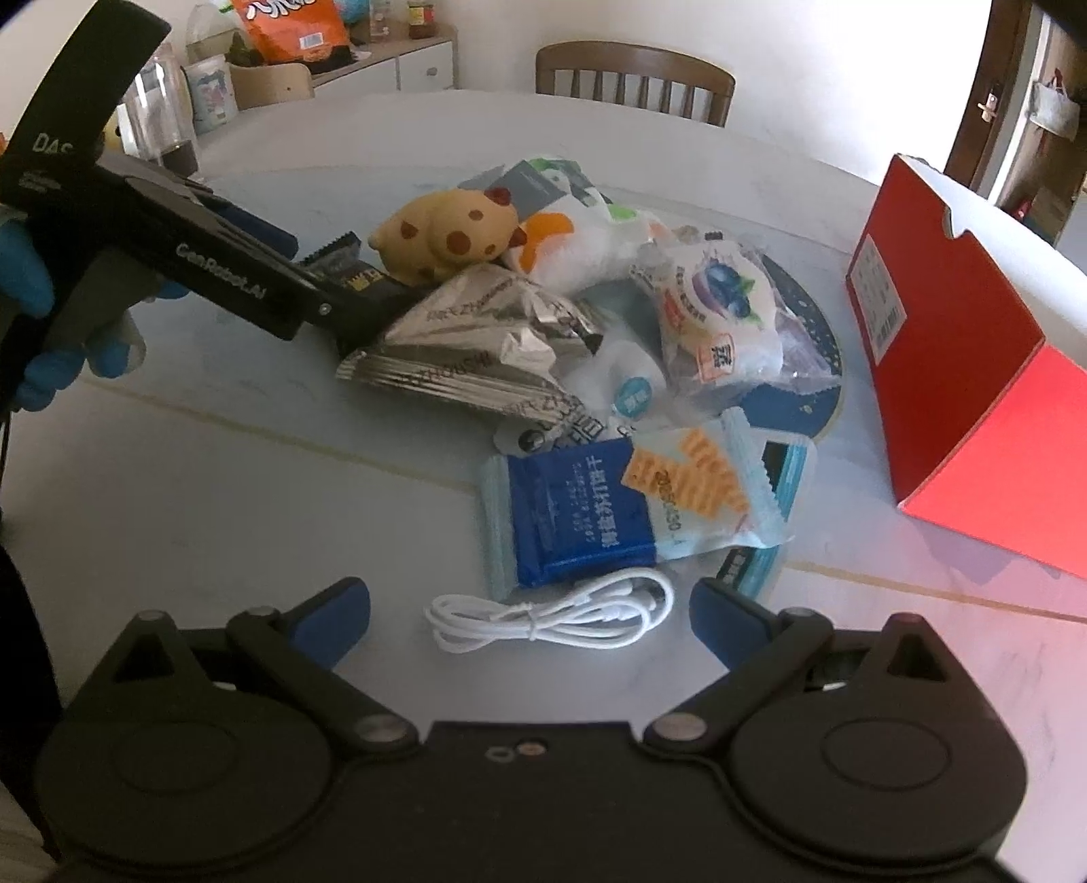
Q: how wide would u say the blue biscuit packet at pixel [590, 510] is
(A) 1.7 inches (B) 1.0 inches (C) 2.7 inches
A: (A) 1.7 inches
Q: Please identify which of the toy at pixel [447, 231] and the blue biscuit packet at pixel [590, 510] is nearest the camera.
(A) the blue biscuit packet (B) the toy
A: (A) the blue biscuit packet
